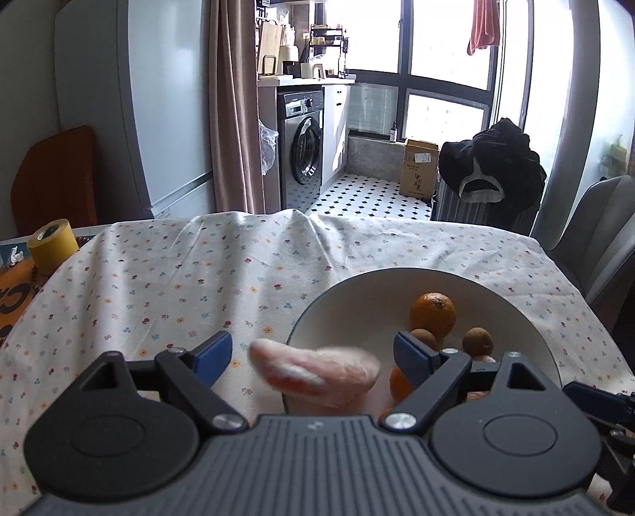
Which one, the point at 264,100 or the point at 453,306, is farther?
the point at 264,100

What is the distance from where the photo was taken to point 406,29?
1.814 m

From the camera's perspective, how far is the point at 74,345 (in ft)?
0.673

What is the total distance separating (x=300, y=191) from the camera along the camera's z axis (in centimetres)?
181.0

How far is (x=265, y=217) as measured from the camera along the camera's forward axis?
0.382 m

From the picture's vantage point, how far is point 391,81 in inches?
85.30

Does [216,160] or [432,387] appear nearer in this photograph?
[432,387]

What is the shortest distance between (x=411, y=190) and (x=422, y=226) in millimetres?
2023

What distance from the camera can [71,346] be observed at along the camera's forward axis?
20.3 centimetres

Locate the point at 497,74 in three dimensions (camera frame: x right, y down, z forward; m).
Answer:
(1.500, -1.557, 1.679)

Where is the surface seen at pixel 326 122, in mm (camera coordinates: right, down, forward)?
(87, -1011, 1930)

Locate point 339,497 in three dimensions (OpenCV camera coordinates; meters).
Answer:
(0.004, 0.039, 0.038)

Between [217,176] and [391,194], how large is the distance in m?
1.625

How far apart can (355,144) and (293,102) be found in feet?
4.002

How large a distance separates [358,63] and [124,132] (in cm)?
232.0

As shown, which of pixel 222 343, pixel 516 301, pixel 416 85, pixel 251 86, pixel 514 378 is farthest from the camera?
pixel 416 85

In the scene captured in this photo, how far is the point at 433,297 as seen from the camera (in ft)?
0.721

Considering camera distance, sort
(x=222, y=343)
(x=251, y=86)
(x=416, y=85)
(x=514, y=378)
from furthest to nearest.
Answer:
1. (x=416, y=85)
2. (x=251, y=86)
3. (x=222, y=343)
4. (x=514, y=378)

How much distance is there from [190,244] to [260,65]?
1.346m

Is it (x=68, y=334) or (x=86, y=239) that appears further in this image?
(x=86, y=239)

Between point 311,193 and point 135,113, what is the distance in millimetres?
1413

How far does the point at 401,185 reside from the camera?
226.8 centimetres

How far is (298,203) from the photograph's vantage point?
182.2 cm
